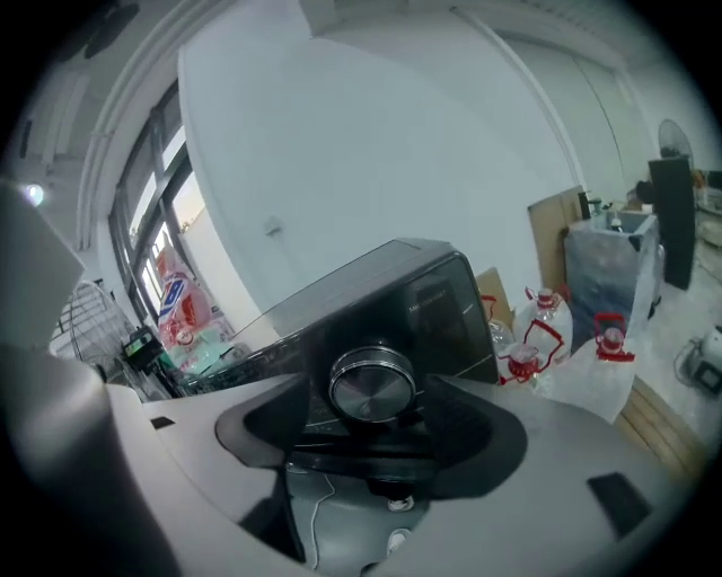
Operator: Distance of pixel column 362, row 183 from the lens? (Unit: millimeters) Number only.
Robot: 765
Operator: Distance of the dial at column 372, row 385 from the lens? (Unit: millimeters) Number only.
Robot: 100
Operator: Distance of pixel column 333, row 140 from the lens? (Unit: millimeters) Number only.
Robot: 699
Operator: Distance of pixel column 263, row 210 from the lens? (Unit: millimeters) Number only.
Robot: 835
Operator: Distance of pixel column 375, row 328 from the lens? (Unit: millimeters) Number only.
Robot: 114
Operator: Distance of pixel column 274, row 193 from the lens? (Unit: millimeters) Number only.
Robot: 803
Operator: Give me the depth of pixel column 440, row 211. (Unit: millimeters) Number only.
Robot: 777
